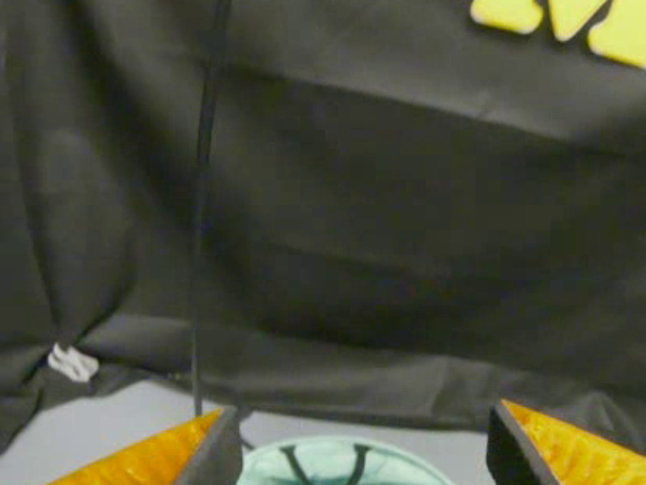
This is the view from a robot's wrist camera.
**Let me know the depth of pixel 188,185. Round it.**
87 centimeters

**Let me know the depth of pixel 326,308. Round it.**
99 centimeters

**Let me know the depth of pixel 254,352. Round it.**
105 centimeters

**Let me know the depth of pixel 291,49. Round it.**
68 centimeters

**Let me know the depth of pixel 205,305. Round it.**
101 centimeters

